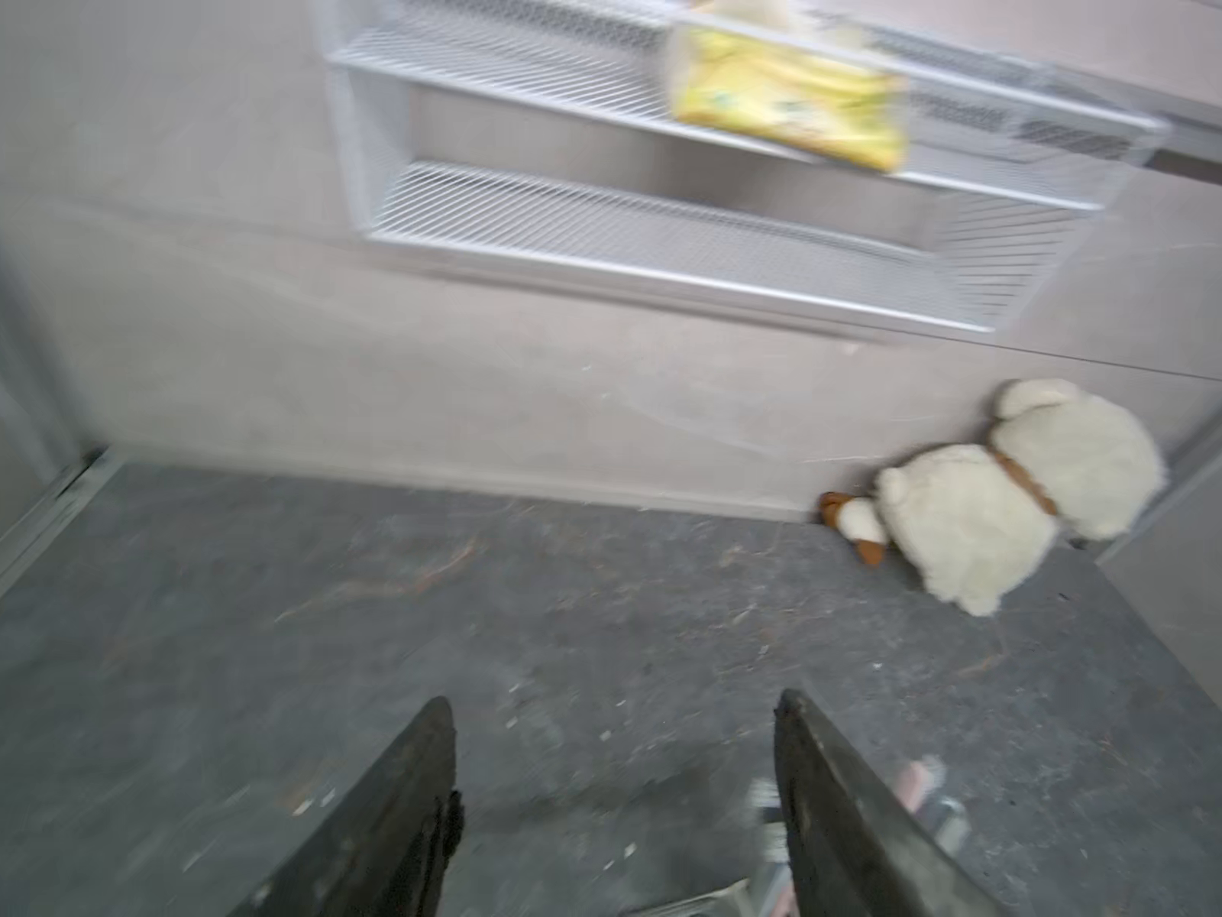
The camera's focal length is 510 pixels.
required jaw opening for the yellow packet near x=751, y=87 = 0.046 m
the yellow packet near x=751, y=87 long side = 0.117 m
